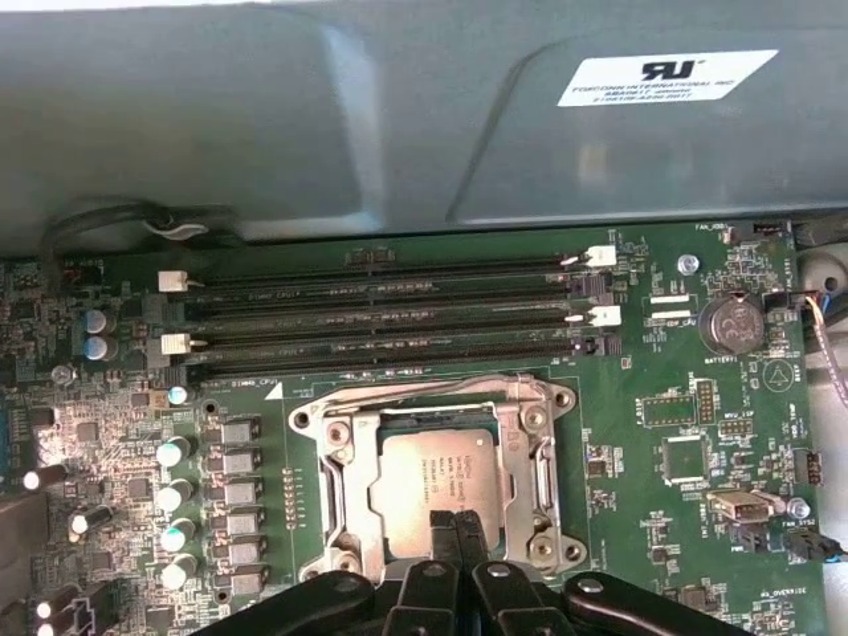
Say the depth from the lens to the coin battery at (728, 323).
19.1 cm
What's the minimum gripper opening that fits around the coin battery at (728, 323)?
2.4 cm
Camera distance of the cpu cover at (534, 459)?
18.5 cm
